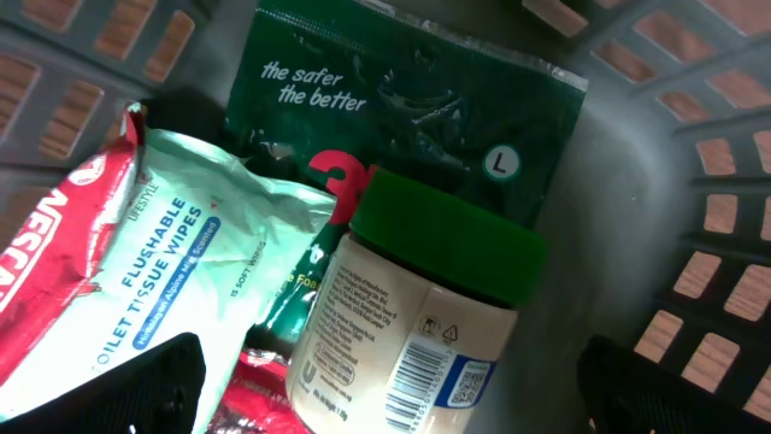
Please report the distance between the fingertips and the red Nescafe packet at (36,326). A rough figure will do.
Approximately 0.11 metres.
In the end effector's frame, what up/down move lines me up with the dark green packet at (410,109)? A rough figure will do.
Up 0.04 metres.
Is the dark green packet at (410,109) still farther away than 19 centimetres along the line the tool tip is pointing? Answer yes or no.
No.
